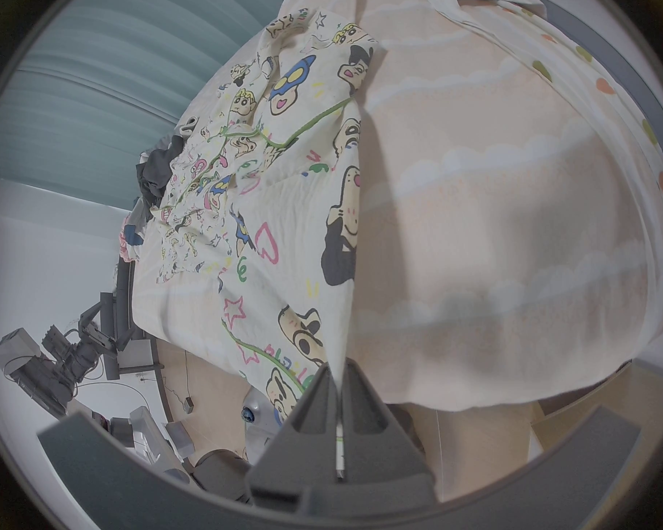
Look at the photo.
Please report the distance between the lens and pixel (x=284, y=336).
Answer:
roughly 10.9 centimeters
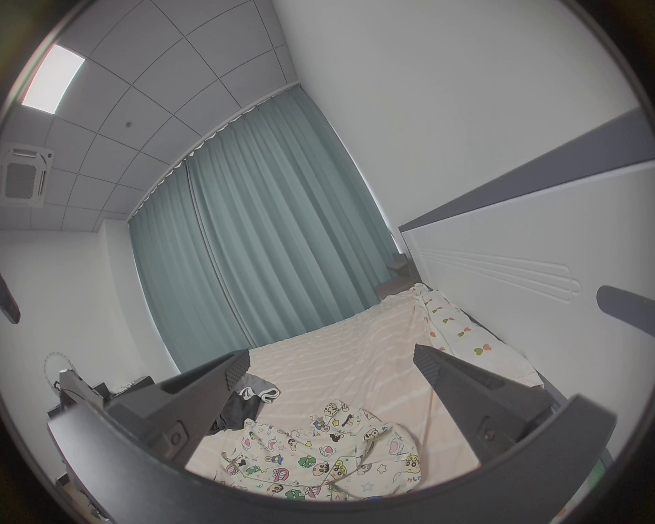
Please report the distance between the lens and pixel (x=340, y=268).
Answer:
roughly 161.2 centimeters
